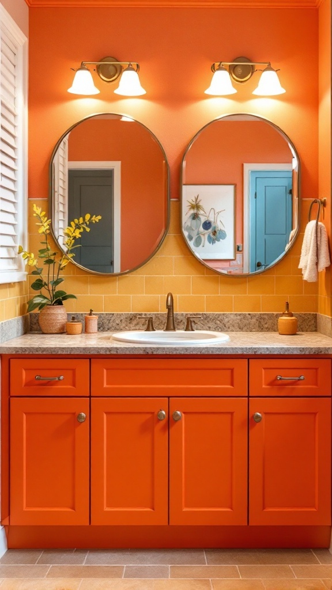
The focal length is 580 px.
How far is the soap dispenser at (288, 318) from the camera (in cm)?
301.8
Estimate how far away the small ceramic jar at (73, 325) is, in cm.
303.1
